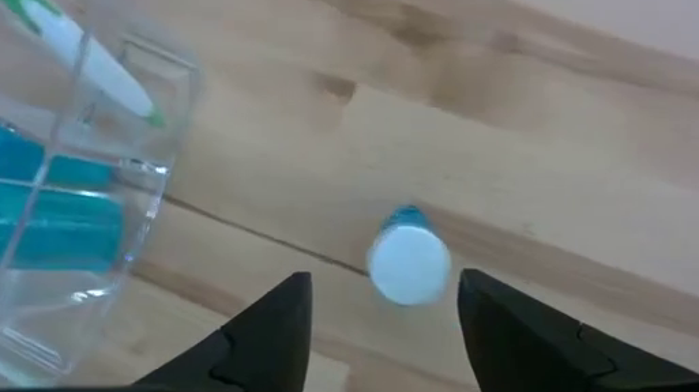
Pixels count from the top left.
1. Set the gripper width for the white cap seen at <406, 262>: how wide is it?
Roughly 0.023 m
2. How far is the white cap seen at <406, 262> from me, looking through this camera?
Roughly 0.125 m
